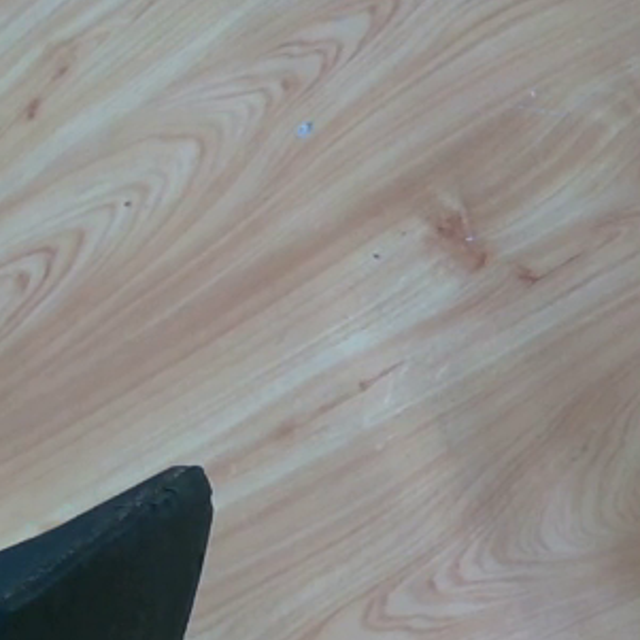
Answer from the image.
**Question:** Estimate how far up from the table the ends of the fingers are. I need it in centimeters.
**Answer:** The tips are 16.2 cm up.

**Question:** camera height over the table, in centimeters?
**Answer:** It's 30.7 cm up.

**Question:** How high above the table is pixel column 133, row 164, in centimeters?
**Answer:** It's 0.0 cm up.

